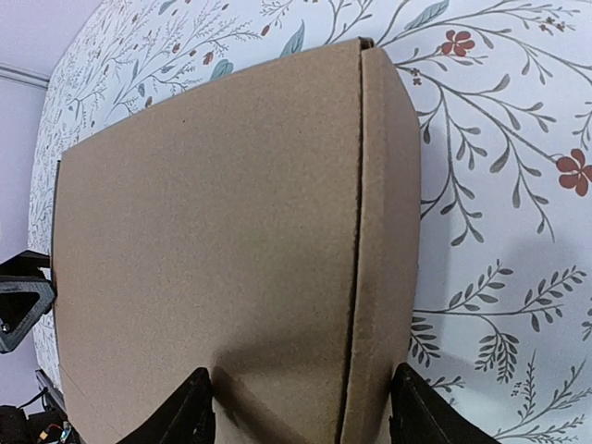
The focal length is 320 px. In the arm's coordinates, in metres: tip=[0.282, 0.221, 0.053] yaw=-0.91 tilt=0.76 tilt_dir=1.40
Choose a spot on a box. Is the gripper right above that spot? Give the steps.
Box: at (237, 227)
Spot straight below the gripper: (301, 382)
Gap right in the image: about -0.011 m
Gap up in the image: about 0.051 m
Image right, in the arm's axes = (cos(yaw), sin(yaw)) = (cos(-0.91), sin(-0.91)) = (0.614, -0.790)
Image up, in the arm's axes = (-sin(yaw), cos(yaw)) = (0.790, 0.614)
Move = gap right * image right + gap up * image up = -0.011 * (0.614, -0.790) + 0.051 * (0.790, 0.614) = (0.034, 0.040) m
New position = tip + move = (0.282, 0.221) + (0.034, 0.040) = (0.316, 0.261) m
Length of the move = sqrt(0.034^2 + 0.040^2) = 0.052 m
Lined up (within 0.02 m)? 0.052 >= 0.02, so no
